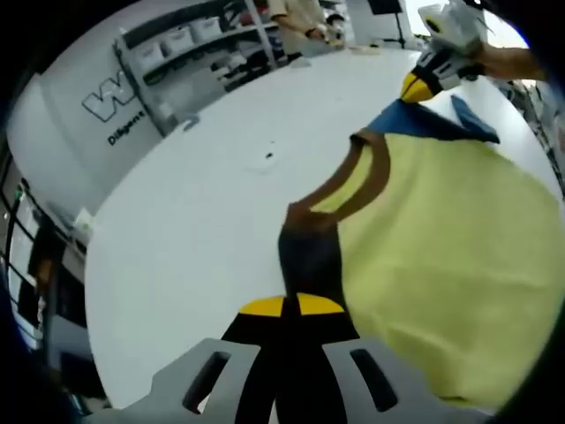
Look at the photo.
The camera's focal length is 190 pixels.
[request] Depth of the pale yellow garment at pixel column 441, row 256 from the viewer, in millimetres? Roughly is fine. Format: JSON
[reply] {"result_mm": 103}
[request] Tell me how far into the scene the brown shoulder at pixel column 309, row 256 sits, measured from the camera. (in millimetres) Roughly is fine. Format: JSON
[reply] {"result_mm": 139}
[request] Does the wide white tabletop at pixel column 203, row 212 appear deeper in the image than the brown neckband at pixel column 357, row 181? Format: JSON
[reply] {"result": true}
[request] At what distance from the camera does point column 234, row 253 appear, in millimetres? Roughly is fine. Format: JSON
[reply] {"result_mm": 172}
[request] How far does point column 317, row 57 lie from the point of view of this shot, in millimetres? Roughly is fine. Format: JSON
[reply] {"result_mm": 889}
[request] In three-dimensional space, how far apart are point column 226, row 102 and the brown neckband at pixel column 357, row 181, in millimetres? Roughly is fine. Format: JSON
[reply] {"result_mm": 624}
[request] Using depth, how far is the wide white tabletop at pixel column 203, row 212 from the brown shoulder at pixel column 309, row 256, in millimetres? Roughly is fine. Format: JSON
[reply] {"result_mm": 152}
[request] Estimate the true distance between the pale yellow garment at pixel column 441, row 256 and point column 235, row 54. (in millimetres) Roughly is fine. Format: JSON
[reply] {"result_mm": 2691}
